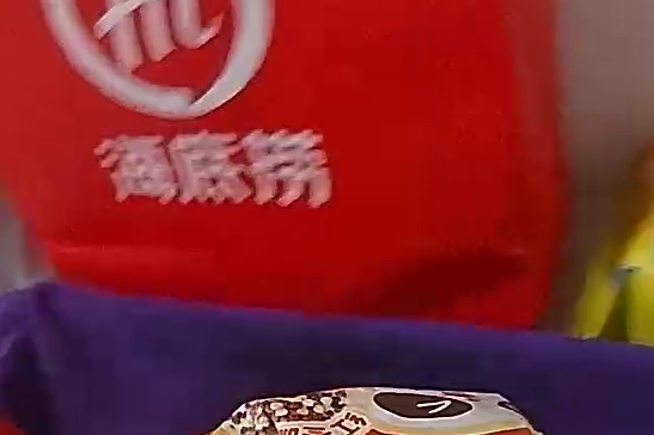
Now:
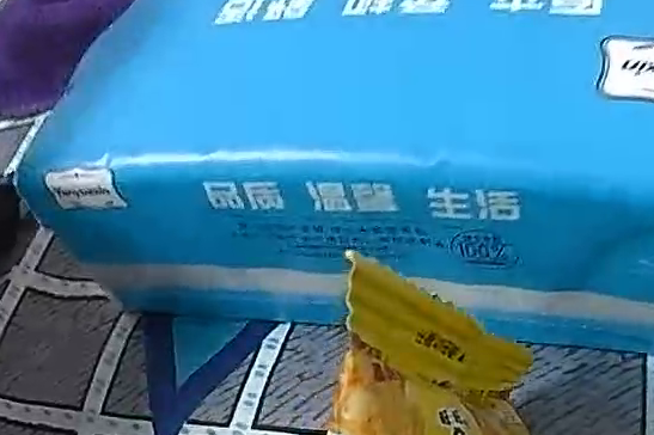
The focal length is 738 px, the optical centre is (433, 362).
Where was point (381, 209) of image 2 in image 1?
out of view
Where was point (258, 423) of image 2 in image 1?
out of view
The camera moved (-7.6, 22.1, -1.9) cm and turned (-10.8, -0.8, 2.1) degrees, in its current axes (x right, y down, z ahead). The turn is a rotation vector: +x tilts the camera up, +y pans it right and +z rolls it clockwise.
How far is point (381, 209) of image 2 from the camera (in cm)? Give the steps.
In image 1: out of view, so can't triangulate
Depth by eye: about 12.1 cm
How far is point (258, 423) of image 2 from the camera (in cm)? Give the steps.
In image 1: out of view, so can't triangulate
Depth by eye: about 15.6 cm
